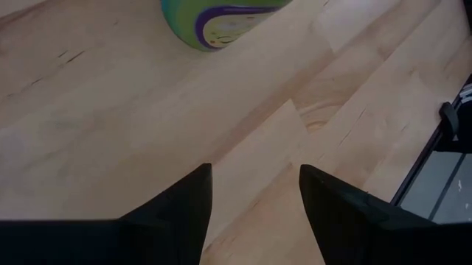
Forward distance along the approach axis, fingertips to the green can? Reply in plain English.

The approach depth from the fingertips to the green can is about 53 mm.

Report the horizontal and vertical correction that brings the gripper in line with the green can. Reply in plain English.

Aiming the tool tip at the green can without moving forward requires 27 mm left and 69 mm up.

